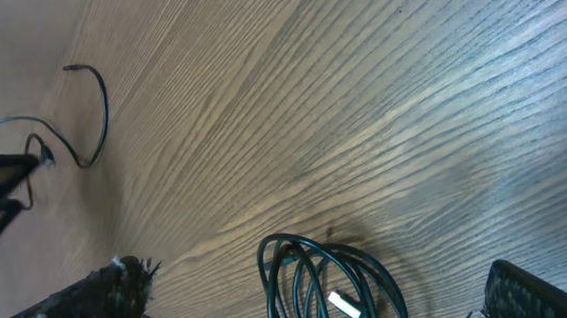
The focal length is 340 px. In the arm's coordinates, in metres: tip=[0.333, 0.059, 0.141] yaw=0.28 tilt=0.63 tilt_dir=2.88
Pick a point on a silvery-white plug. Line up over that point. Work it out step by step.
Silvery-white plug: at (346, 305)
Spot straight below the gripper: (448, 181)
Error right in the picture ≈ -0.071 m
Error up in the picture ≈ -0.106 m
Picture right, in the arm's axes = (cos(yaw), sin(yaw)) = (cos(0.28), sin(0.28)) = (0.961, 0.276)
Picture up, in the arm's axes = (-sin(yaw), cos(yaw)) = (-0.276, 0.961)
Move = error right × picture right + error up × picture up = -0.071 × (0.961, 0.276) + (-0.106) × (-0.276, 0.961) = (-0.039, -0.121) m
Target = tip + move = (0.333, 0.059) + (-0.039, -0.121) = (0.294, -0.062) m
Distance to move = √((-0.039)² + (-0.121)²) = 0.127 m
Lined up before moving (within 0.02 m)? 0.127 ≥ 0.02, so no
